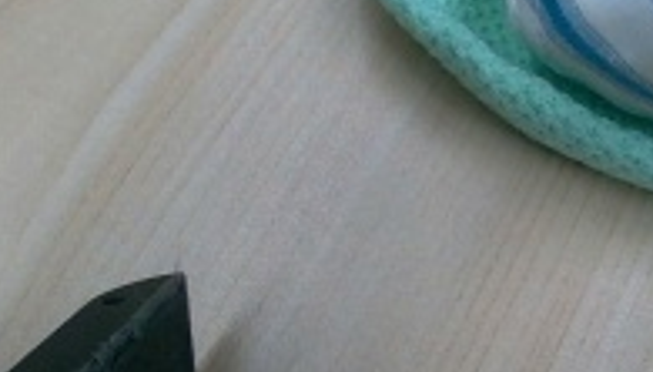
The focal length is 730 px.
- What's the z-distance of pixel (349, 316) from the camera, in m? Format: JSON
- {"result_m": 0.108}
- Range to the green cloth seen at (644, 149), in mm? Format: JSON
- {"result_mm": 107}
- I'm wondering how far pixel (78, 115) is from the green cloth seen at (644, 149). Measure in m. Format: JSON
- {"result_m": 0.092}
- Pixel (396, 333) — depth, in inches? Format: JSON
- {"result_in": 4.2}
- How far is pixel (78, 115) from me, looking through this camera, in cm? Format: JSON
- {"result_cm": 12.8}
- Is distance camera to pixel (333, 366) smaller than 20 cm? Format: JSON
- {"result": true}
